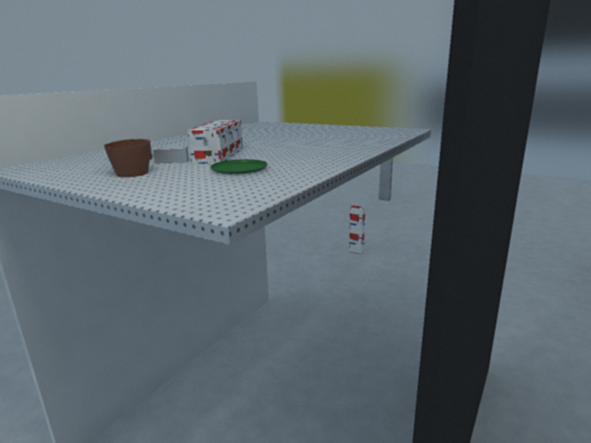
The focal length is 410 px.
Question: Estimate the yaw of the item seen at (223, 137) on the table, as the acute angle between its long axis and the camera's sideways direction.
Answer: 82 degrees

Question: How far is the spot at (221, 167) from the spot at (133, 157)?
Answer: 0.191 meters

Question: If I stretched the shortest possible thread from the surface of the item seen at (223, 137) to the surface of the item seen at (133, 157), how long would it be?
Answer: 0.098 meters

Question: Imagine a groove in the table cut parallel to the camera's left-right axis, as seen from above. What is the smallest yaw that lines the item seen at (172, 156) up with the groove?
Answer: 3 degrees

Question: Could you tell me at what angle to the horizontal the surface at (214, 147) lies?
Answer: 90 degrees

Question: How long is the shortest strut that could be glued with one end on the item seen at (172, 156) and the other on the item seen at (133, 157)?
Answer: 0.064 meters

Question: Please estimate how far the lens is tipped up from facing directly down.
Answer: 70 degrees

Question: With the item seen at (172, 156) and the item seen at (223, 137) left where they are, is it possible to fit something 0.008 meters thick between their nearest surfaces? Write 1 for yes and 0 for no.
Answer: 1

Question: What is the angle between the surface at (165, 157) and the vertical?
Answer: 0 degrees

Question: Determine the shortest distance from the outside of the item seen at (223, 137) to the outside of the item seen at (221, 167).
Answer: 0.020 meters

